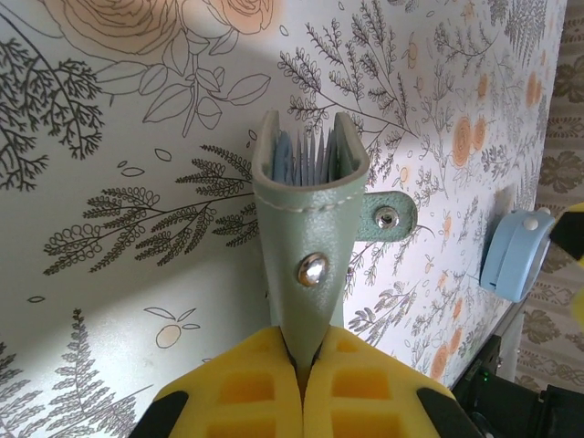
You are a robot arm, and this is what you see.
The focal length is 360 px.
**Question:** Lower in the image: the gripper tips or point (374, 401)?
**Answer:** point (374, 401)

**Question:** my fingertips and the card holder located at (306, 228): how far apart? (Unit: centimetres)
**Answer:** 4.6 cm

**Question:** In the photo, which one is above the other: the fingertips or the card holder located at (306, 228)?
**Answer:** the card holder located at (306, 228)

